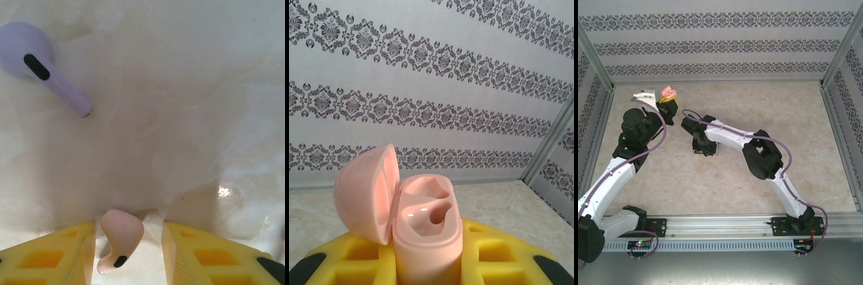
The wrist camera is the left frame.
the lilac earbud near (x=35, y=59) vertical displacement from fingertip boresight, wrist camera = up by 6.6 centimeters
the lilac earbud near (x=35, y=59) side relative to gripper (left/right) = left
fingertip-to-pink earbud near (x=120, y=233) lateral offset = left by 0.3 centimeters
